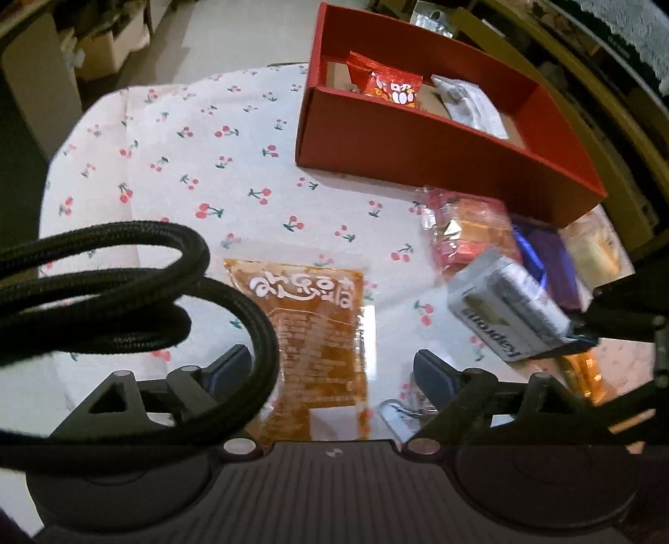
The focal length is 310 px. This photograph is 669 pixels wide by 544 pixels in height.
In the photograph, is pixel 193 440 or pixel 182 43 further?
pixel 182 43

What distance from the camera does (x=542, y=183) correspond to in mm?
208

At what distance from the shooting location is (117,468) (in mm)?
42

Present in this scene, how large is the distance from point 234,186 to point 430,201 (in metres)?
0.136

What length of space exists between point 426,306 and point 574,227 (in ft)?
0.683

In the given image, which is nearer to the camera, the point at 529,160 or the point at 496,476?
the point at 496,476

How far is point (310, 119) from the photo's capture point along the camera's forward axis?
0.565 feet

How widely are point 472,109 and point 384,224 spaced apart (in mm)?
178

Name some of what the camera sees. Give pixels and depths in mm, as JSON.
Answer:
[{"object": "red snack bag", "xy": [388, 84], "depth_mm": 243}, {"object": "white pack", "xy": [472, 104], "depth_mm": 262}, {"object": "orange packet", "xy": [317, 334], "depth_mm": 140}, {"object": "red box", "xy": [439, 146], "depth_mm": 188}]

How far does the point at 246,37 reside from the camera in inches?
30.23

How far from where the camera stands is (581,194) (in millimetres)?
211

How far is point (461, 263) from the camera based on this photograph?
0.198m

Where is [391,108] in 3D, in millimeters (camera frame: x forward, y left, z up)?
(162, -33, 102)

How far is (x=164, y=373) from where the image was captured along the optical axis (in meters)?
0.140

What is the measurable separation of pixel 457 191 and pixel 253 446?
9.21 inches

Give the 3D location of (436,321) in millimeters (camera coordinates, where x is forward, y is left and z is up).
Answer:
(192, -64, -25)

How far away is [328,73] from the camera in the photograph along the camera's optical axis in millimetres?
270

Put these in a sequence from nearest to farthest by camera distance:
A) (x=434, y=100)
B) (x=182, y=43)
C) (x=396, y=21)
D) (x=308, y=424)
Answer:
1. (x=308, y=424)
2. (x=396, y=21)
3. (x=434, y=100)
4. (x=182, y=43)
